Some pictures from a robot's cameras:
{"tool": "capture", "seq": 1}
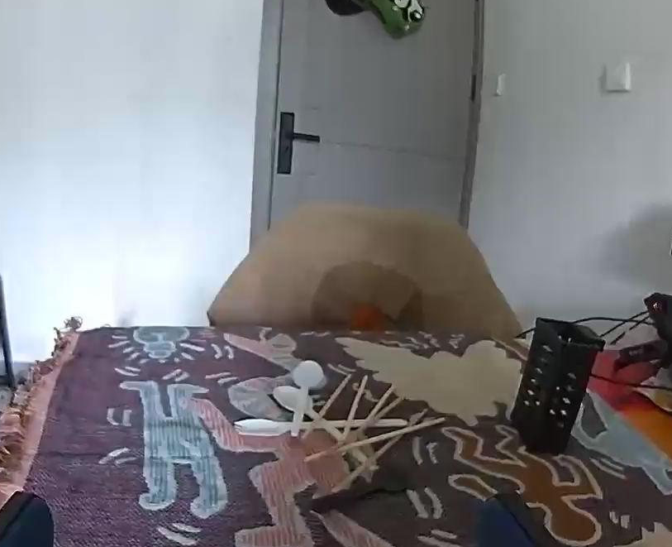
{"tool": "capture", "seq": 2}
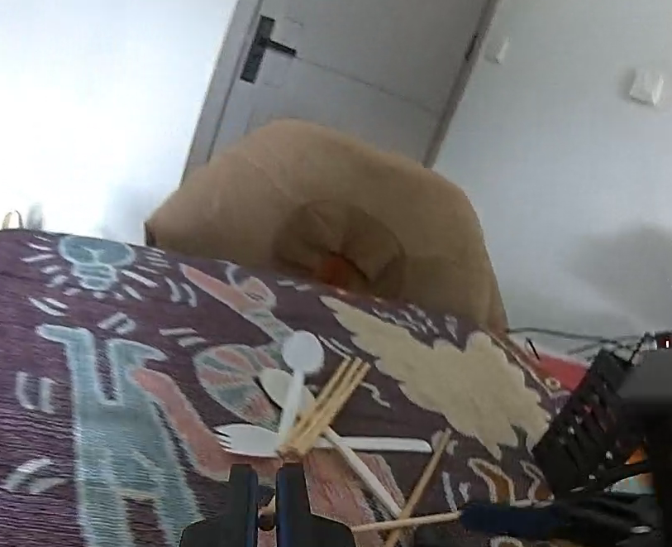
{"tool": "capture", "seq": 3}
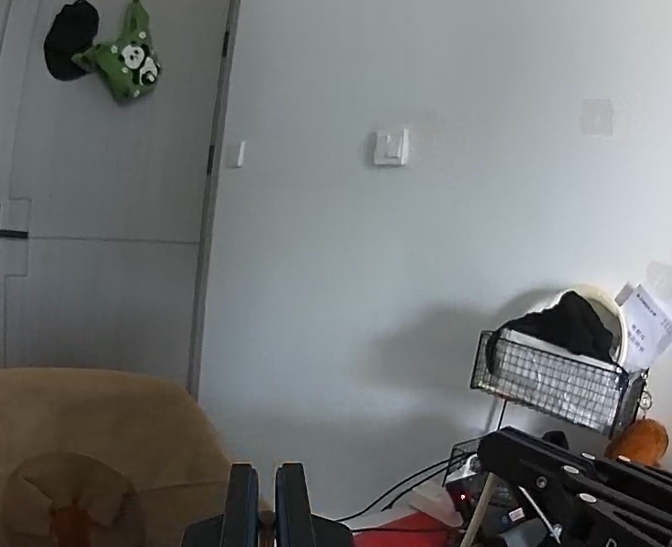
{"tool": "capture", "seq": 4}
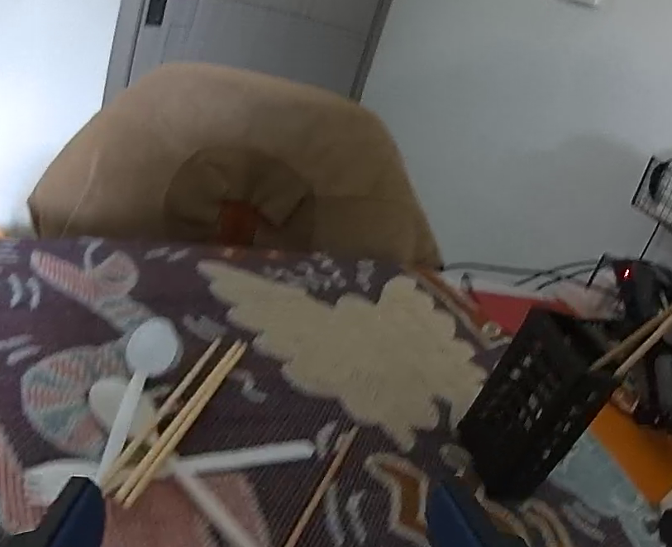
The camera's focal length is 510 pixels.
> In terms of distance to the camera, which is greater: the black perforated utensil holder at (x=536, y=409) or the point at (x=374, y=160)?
The point at (x=374, y=160)
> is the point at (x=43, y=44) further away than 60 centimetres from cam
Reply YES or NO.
YES
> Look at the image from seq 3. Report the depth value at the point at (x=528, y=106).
89 centimetres
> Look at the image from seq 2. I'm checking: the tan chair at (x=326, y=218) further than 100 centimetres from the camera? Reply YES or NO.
NO
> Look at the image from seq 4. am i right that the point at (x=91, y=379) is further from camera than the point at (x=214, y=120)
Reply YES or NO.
NO
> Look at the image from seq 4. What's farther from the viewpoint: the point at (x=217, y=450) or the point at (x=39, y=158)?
The point at (x=39, y=158)
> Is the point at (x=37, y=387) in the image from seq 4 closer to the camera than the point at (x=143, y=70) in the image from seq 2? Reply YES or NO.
YES
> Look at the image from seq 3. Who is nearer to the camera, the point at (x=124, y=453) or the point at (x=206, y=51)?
The point at (x=124, y=453)
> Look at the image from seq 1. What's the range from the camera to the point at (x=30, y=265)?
176 centimetres
